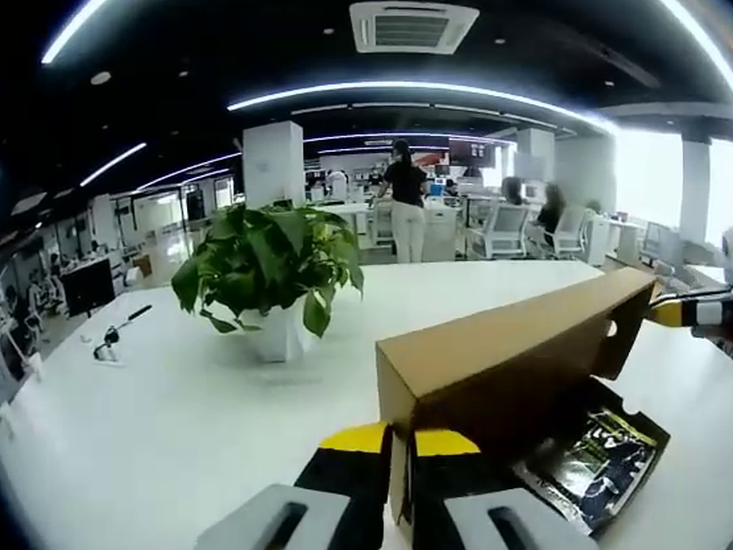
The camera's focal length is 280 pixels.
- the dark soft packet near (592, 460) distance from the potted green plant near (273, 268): 459 mm
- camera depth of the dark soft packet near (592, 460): 162 mm
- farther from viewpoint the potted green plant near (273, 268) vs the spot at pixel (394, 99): the spot at pixel (394, 99)
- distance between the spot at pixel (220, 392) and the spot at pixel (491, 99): 5146 mm
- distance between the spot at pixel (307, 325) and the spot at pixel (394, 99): 4884 mm
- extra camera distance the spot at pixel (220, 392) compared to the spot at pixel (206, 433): 95 mm
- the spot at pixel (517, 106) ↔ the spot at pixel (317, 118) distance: 3801 mm
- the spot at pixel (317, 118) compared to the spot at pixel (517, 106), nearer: the spot at pixel (517, 106)
